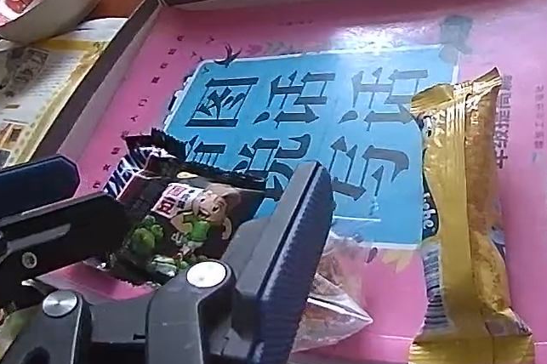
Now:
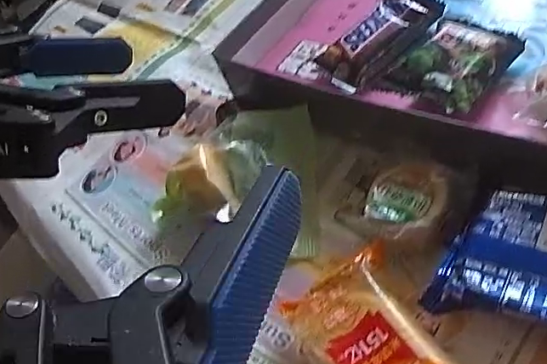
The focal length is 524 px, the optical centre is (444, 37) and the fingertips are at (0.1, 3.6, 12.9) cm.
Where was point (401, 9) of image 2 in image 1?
[143, 160]
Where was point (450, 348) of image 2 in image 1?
out of view
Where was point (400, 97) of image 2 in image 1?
[132, 287]
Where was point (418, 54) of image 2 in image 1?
[140, 231]
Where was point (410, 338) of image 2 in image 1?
out of view
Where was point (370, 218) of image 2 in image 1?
out of view
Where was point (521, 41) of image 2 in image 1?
[263, 181]
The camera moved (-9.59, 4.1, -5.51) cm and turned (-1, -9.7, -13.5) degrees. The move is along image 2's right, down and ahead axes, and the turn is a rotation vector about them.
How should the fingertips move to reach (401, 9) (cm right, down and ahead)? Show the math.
Match in image 1: (143, 160)
Lens distortion: too large to triangulate
Depth ≈ 30.6 cm
Right of the camera = (x − centre x) × depth / focal length = (401 − 444) × 30.6 / 524 = -2.5 cm
Down from the camera = (y − centre y) × depth / focal length = (9 − 37) × 30.6 / 524 = -1.6 cm
Offset = (right, down, depth) − fingertips = (-2.5, -1.6, 30.6) − (0.1, 3.6, 12.9) = (-2.6, -5.2, 17.7) cm
Would the fingertips close on that exact spot? no
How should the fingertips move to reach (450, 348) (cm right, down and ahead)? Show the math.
Match in image 1: out of view, so can't triangulate
Depth ≈ 17.4 cm
Right of the camera ≈ 0.2 cm
Down from the camera ≈ 11.8 cm
Offset = (right, down, depth) − fingertips = (0.2, 11.8, 17.4) − (0.1, 3.6, 12.9) = (0.1, 8.2, 4.5) cm
Would the fingertips close on that exact spot? no
